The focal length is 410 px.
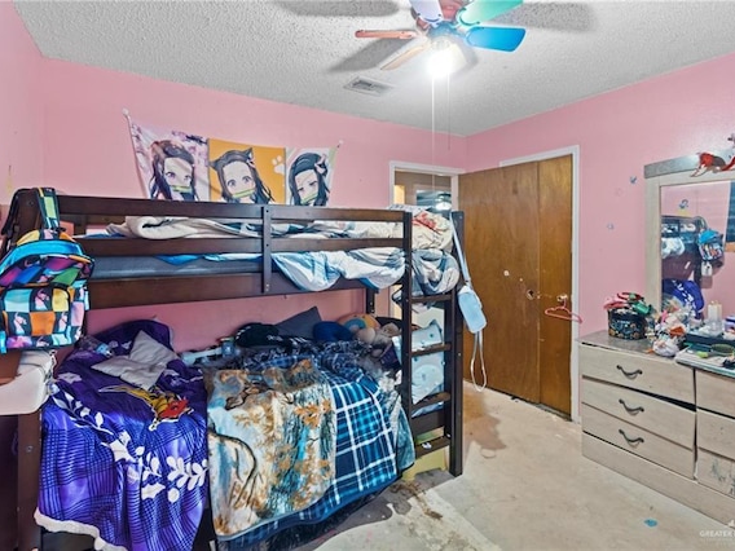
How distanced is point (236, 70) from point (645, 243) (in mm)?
2770

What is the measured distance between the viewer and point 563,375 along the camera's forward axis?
3151 millimetres

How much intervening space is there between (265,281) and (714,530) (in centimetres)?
235

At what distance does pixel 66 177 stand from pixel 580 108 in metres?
3.38

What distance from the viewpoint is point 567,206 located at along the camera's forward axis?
3.09 metres

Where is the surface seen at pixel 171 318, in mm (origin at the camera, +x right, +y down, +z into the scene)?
(-1232, 272, 2537)

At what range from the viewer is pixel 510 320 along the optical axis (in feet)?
11.4

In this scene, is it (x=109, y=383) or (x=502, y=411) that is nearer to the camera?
(x=109, y=383)

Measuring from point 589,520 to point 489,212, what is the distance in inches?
92.5

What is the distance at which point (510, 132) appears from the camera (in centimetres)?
349

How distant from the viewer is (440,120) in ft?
11.2

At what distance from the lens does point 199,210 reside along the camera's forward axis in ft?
4.94

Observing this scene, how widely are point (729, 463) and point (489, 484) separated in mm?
1114

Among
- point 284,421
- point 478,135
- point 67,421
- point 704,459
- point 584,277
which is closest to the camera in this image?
point 67,421

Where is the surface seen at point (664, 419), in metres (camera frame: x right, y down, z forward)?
(1.58, 0.77, 2.20)

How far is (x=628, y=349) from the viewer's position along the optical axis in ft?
7.77

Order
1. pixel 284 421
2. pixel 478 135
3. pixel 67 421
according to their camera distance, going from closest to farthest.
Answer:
pixel 67 421, pixel 284 421, pixel 478 135

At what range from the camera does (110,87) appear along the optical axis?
2.35 m

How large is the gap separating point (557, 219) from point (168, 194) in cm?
276

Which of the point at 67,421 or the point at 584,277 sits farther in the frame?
the point at 584,277

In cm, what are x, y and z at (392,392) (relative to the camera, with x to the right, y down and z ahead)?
(12, 59, 205)

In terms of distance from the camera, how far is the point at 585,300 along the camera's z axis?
303cm

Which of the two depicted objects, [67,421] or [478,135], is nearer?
[67,421]
